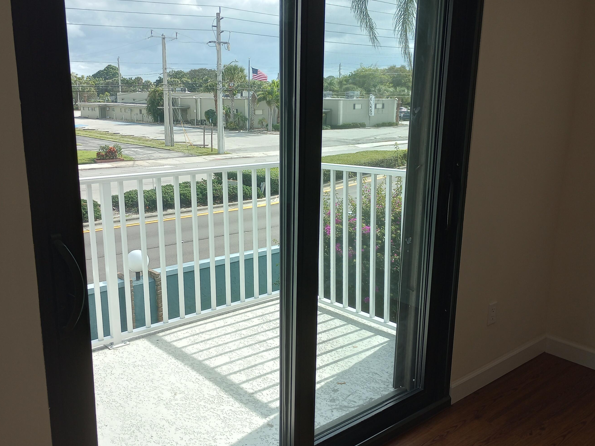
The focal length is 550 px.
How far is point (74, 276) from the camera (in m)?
1.351
